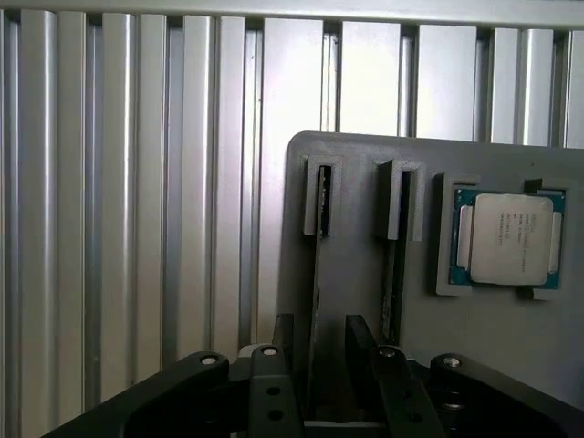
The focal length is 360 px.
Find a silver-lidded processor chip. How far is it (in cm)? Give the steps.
Position in the image: (512, 224)
Endpoints: (508, 284), (514, 195)
Apparent size = sqrt((514 - 508)^2 + (284 - 195)^2) = 89 px
Physical size ≈ 4.2 cm
Distance = focal length * physical size / apparent size = 360 * 4.2 / 89 = 17.0 cm
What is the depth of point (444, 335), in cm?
18.0
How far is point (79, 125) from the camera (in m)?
0.182
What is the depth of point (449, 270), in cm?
17.0
